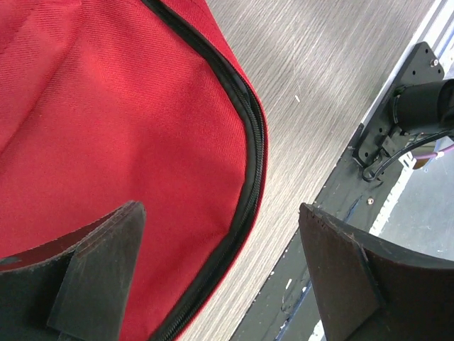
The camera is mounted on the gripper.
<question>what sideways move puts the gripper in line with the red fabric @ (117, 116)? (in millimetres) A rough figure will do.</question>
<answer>78 mm to the left</answer>
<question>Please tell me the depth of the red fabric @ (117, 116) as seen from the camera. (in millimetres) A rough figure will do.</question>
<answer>206 mm</answer>
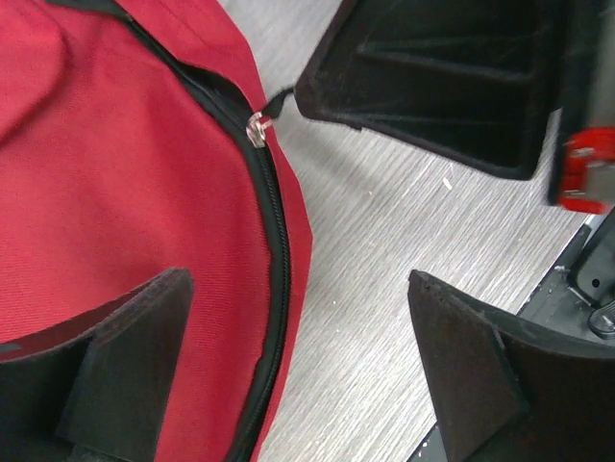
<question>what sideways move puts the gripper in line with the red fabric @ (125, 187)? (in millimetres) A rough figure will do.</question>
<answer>86 mm to the left</answer>
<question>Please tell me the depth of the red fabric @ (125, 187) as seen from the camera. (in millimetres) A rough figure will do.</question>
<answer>185 mm</answer>
